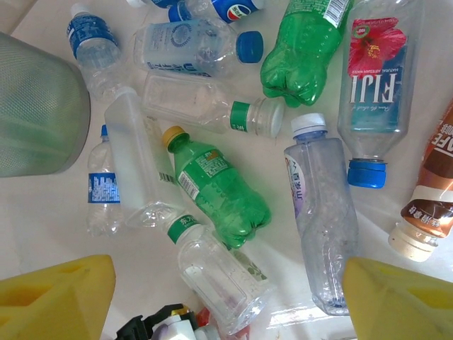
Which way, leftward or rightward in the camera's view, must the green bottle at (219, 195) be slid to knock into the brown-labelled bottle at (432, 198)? rightward
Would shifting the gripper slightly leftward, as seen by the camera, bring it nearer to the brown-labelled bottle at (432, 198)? no
